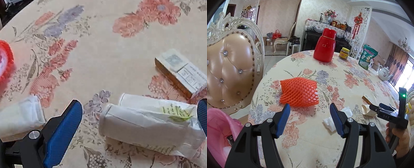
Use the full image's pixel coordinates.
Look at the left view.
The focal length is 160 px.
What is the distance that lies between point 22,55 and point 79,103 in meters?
0.228

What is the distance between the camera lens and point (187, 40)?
20.8 centimetres

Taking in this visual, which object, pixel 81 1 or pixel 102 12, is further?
pixel 81 1

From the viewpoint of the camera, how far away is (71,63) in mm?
241

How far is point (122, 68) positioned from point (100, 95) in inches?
1.81

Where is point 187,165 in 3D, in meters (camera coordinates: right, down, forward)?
(0.073, 0.082, 0.124)

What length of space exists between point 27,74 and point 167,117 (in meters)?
0.229

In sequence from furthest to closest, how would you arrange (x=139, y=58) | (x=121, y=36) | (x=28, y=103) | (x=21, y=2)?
(x=21, y=2), (x=121, y=36), (x=139, y=58), (x=28, y=103)

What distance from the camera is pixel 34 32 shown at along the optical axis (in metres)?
0.327

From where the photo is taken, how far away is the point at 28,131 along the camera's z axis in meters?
0.183

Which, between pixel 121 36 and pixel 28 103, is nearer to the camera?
pixel 28 103

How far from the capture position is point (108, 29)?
10.44 inches

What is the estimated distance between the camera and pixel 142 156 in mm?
143

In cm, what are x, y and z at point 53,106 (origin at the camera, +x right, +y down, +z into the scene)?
(-6.6, 3.0, 20.4)

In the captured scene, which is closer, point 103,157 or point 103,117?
point 103,117

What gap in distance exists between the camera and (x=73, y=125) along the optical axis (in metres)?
0.111

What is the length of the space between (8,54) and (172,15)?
0.305m

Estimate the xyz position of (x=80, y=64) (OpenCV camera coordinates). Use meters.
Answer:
(-0.035, -0.027, 0.234)

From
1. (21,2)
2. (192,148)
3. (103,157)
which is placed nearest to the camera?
(192,148)

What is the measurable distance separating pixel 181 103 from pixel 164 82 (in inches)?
2.51

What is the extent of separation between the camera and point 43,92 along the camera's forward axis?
0.727 feet

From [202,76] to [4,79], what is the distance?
31.5cm

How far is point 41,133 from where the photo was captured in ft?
0.280
